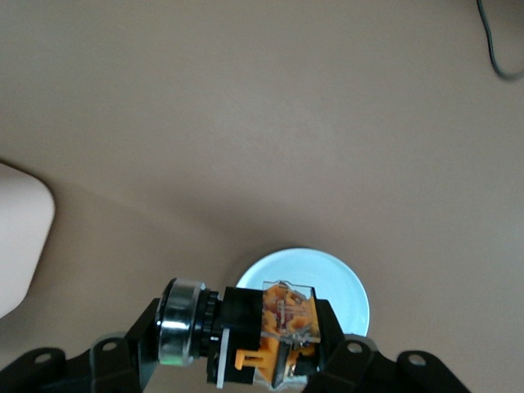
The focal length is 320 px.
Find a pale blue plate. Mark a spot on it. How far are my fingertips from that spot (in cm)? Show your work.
Where the fingertips would meet: at (243, 313), depth ~ 16.4 cm
Pale blue plate: at (300, 266), depth ~ 42.7 cm
Ahead = object depth - fingertip depth = 42.7 - 16.4 = 26.3 cm
Right of the fingertips ~ 6.0 cm
Down from the fingertips ~ 3.3 cm
Distance = sqrt(ahead**2 + right**2 + down**2) = sqrt(26.3**2 + 6.0**2 + 3.3**2) = 27.2 cm
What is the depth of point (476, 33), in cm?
40.3
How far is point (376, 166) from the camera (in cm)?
41.8
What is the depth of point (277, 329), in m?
0.12
